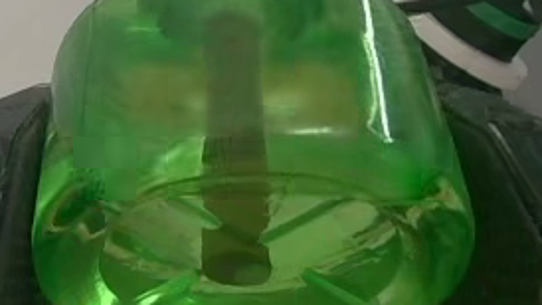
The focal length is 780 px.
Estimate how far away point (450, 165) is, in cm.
7.3
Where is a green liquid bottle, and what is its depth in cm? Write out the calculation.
Pixel: (254, 201)
Edges: (50, 133), (448, 133)
Size in the image = 448 - 50 = 398 px
Real size ≈ 3.9 cm
Depth = focal length · real size / size in the image = 780 · 3.9 / 398 = 7.6 cm
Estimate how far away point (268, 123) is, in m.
0.070
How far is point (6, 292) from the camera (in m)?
0.066
